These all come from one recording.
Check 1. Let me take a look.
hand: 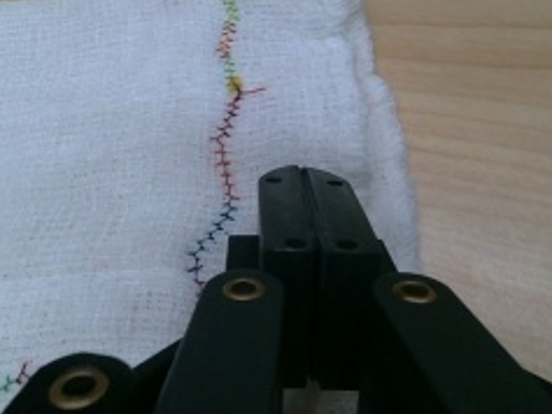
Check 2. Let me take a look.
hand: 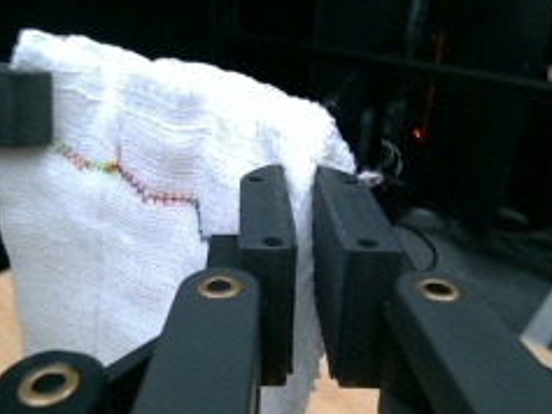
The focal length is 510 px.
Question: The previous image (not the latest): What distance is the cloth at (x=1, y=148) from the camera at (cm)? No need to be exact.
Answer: It's roughly 13cm from the lens.

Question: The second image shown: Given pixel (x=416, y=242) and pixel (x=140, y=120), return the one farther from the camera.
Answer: Pixel (x=416, y=242) is further away.

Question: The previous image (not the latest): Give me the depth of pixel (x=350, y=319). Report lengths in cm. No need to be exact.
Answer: 8cm.

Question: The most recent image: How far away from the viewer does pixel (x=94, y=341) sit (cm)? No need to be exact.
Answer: 17cm.

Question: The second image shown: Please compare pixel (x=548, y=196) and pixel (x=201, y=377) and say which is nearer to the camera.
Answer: Pixel (x=201, y=377) is the nearer one.

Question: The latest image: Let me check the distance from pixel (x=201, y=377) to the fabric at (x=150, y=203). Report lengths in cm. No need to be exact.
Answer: My estimate is 11cm.

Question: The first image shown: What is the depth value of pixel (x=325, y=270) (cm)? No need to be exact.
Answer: About 7cm.

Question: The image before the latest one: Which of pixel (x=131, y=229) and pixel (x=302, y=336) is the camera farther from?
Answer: Pixel (x=131, y=229) is the more distant one.

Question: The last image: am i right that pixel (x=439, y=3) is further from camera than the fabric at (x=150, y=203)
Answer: yes

